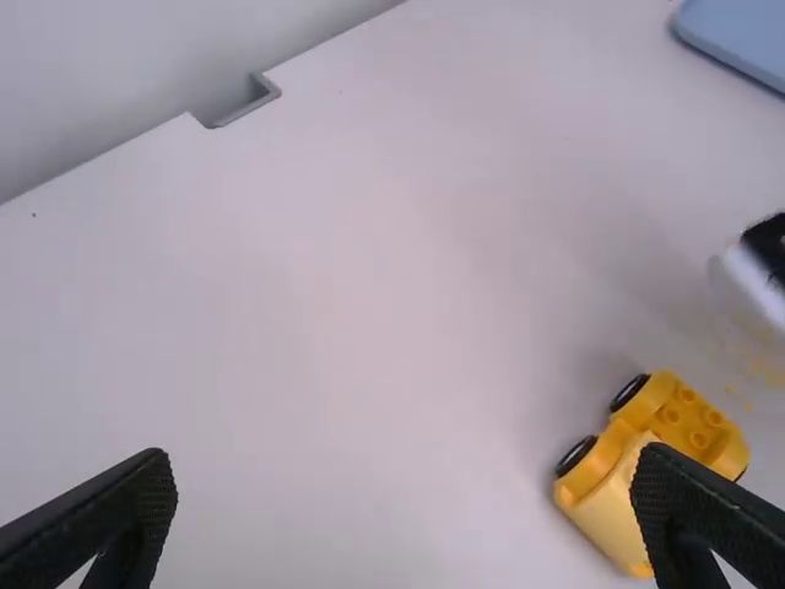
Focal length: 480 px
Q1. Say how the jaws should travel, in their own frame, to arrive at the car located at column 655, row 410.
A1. Right: 123 millimetres, down: 79 millimetres and forward: 115 millimetres

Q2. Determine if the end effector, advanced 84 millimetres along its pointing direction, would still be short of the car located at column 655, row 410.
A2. Yes

